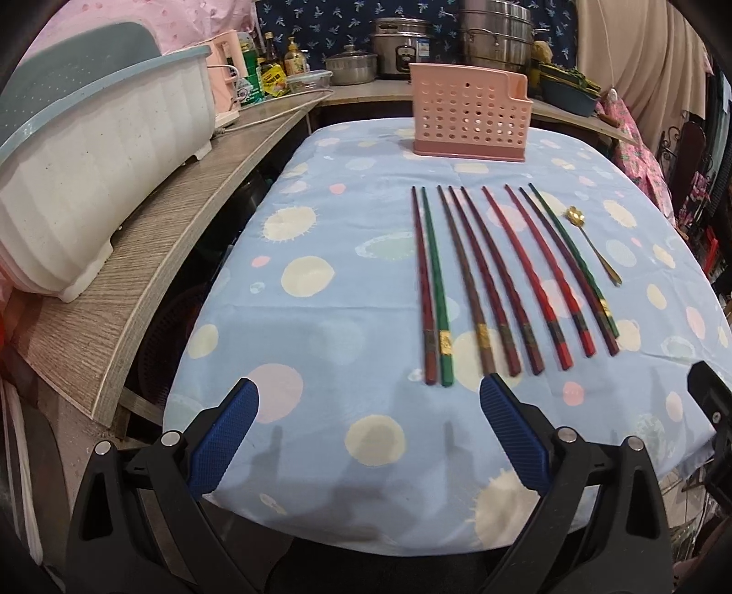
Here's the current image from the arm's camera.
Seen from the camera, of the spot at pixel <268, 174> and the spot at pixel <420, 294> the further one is the spot at pixel <268, 174>.
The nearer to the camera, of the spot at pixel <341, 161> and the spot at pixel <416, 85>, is the spot at pixel <416, 85>.
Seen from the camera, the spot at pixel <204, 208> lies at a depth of 228 millimetres.
